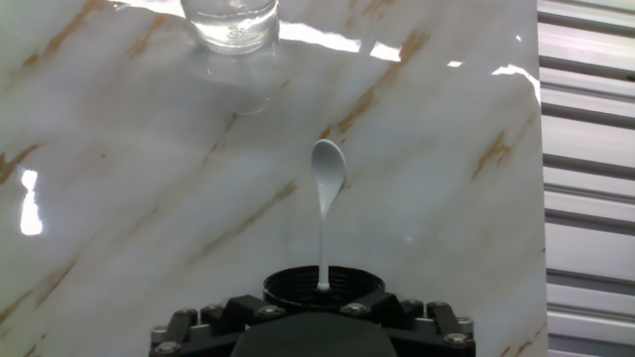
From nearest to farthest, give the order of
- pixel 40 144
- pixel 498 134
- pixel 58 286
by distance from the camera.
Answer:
1. pixel 58 286
2. pixel 40 144
3. pixel 498 134

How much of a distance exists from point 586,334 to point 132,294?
278 millimetres

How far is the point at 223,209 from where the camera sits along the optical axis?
28.4 cm

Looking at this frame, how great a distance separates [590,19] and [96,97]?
0.372 metres

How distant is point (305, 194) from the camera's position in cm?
29.1

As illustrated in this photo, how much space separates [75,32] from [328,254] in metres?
0.232

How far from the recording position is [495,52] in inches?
13.17

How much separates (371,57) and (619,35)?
0.658 ft

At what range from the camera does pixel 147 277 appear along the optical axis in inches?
10.56

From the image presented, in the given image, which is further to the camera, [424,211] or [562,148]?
[562,148]

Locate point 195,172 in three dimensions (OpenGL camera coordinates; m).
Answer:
(-0.080, 0.001, -0.290)

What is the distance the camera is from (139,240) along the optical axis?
27.4 cm

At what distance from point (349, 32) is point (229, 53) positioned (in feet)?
0.291

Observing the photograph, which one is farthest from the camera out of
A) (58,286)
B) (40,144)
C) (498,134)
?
(498,134)

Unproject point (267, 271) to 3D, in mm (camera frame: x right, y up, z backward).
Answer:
(-32, -59, -274)

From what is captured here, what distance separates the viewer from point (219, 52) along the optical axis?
314 mm

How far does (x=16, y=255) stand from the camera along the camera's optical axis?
0.266 meters

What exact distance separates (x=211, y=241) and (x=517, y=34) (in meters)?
0.269

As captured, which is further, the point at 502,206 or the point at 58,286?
the point at 502,206

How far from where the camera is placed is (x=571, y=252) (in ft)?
0.967

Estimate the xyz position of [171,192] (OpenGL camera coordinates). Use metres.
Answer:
(-0.094, -0.012, -0.284)

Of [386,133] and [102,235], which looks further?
[386,133]

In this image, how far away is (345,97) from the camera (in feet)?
1.030
